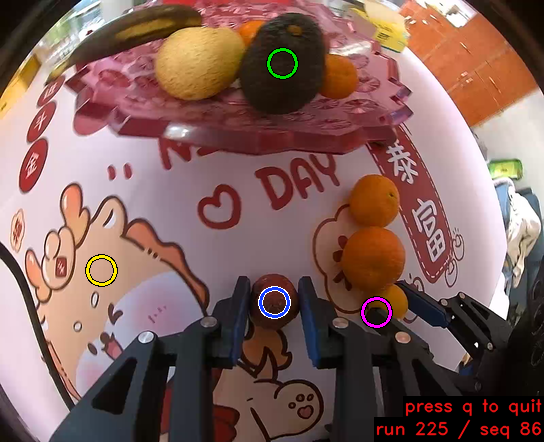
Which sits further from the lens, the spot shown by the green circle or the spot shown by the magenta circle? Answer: From the camera's viewpoint, the farther of the spot shown by the magenta circle and the spot shown by the green circle is the spot shown by the magenta circle.
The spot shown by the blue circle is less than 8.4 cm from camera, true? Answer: Nope.
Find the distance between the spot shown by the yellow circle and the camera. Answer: Relative to the camera, the spot shown by the yellow circle sits at a depth of 10.7 cm.
